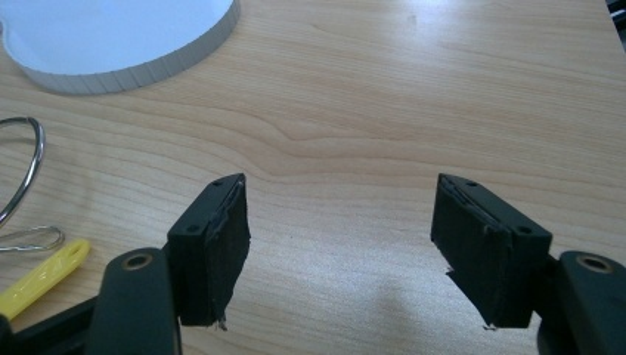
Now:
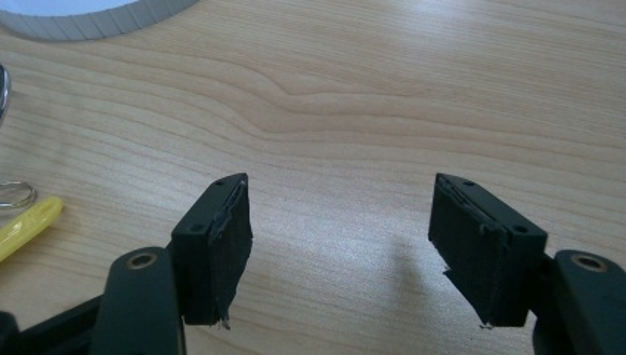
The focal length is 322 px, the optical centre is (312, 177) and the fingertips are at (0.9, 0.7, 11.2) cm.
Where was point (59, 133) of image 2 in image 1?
[84, 180]
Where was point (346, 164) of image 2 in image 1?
[345, 203]
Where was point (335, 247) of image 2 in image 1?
[338, 280]
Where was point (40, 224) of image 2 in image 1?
[70, 265]
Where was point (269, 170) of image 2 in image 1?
[276, 210]
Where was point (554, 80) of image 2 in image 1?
[528, 122]
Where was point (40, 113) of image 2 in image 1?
[66, 162]
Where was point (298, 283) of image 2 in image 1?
[305, 314]
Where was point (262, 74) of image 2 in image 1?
[266, 122]
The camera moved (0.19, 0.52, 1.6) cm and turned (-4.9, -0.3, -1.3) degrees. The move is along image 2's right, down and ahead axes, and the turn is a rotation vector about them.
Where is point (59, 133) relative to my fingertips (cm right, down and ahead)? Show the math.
Match in image 1: (84, 180)
Lens distortion: small
With the camera's turn undone = (84, 180) rotated by (4.9, 0.3, 1.3) degrees = (86, 147)
Disparity in x = 86 - 59 = 27 px
Pixels from centre = 86 - 312 = -226 px
Depth = (focal length × move right - pixels from centre × move ahead) / disparity = (322 × 0.19 - (-226) × 1.6) / 27 = (61.18 - (-361.6)) / 27 = 422.78 / 27 = 15.7 cm
Right of the camera ≈ -12.5 cm
Down from the camera ≈ -2.1 cm
From the fingertips = (right, down, depth) - fingertips = (-12.5, -2.1, 15.7) - (0.9, 0.7, 11.2) = (-13.4, -2.8, 4.5) cm
Between the fingers? no
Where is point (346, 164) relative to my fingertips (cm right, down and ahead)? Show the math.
Match in image 1: (345, 203)
Lens distortion: small
With the camera's turn undone = (345, 203) rotated by (4.9, 0.3, 1.3) degrees = (346, 176)
Disparity in y = 176 - 164 = 12 px
Pixels from centre = 176 - 177 = -1 px
Depth = (focal length × move down - pixels from centre × move ahead) / disparity = (322 × 0.52 - (-1) × 1.6) / 12 = (167.44 - (-1.6)) / 12 = 169.04 / 12 = 14.1 cm
Right of the camera = (x - centre x) × depth / focal length = (346 - 312) × 14.1 / 322 = 1.5 cm
Down from the camera = (y - centre y) × depth / focal length = (164 - 177) × 14.1 / 322 = -0.6 cm
From the fingertips = (right, down, depth) - fingertips = (1.5, -0.6, 14.1) - (0.9, 0.7, 11.2) = (0.6, -1.3, 2.9) cm
Between the fingers? no
